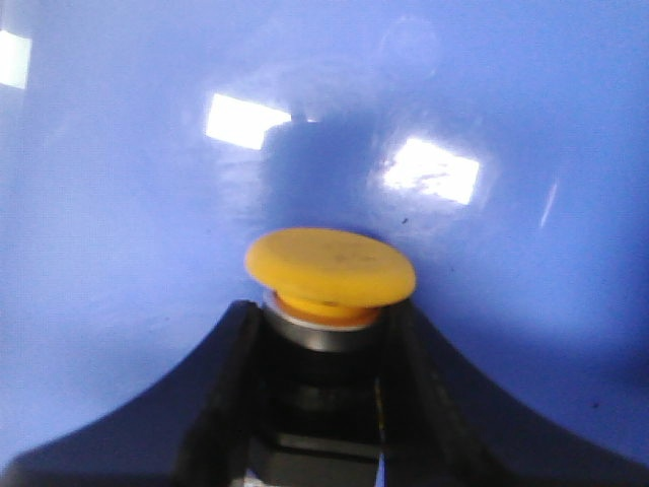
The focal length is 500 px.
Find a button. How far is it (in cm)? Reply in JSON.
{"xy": [330, 279], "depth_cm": 10.8}
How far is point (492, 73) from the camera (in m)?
0.131
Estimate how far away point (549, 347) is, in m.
0.140
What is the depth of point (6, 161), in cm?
13.8
